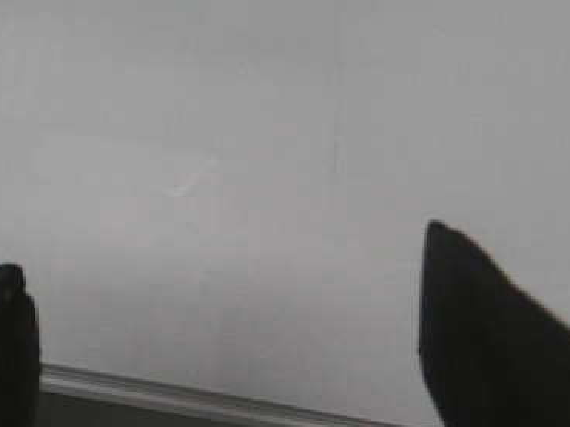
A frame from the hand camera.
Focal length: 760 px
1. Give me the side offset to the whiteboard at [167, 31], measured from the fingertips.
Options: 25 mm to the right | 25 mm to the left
25 mm to the left
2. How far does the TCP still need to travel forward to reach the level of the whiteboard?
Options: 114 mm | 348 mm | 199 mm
199 mm
